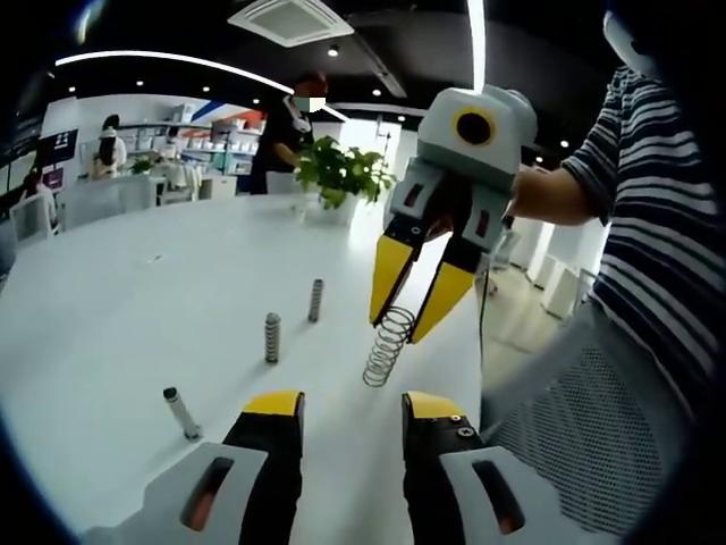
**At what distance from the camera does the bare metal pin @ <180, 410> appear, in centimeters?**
approximately 10.7 centimeters

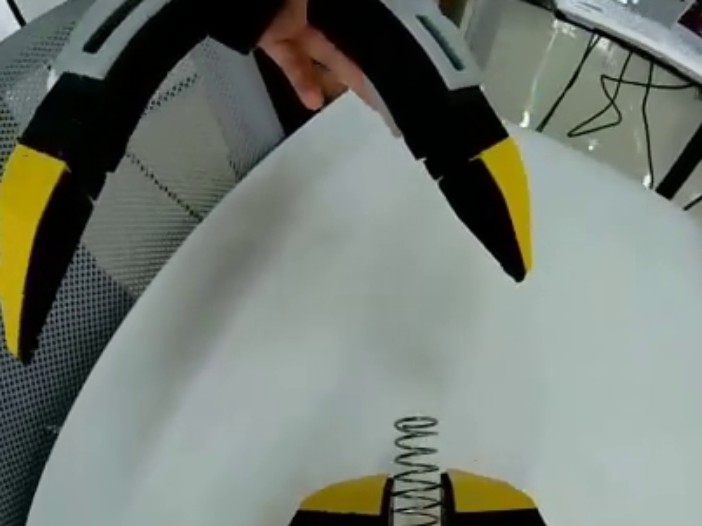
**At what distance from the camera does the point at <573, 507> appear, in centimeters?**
approximately 12.0 centimeters

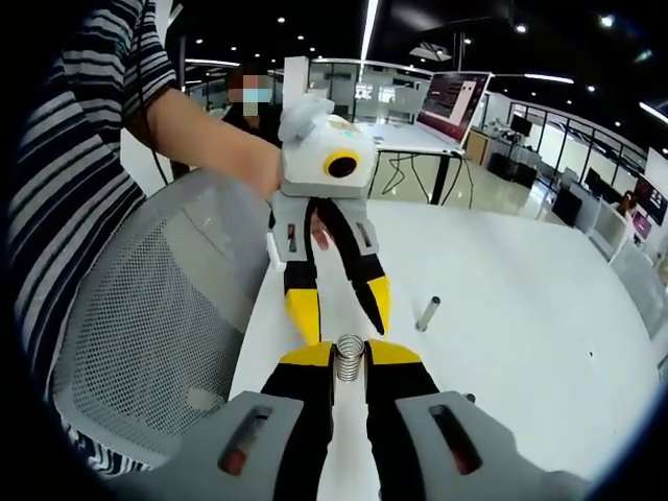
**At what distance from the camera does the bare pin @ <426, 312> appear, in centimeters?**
approximately 23.7 centimeters

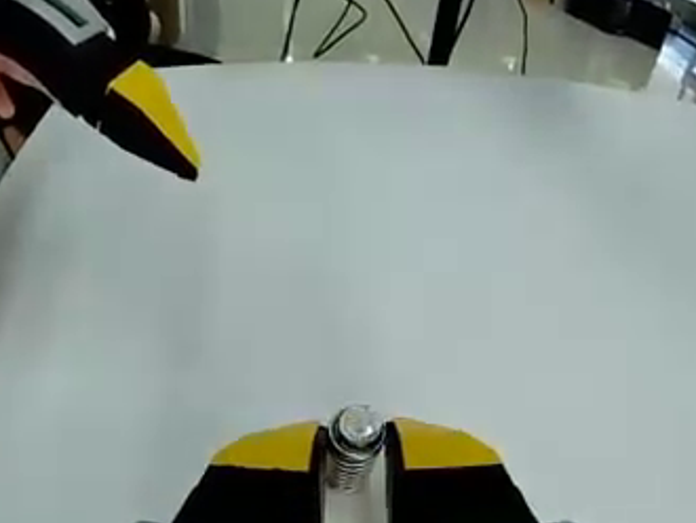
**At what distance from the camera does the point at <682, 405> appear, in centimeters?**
approximately 17.5 centimeters

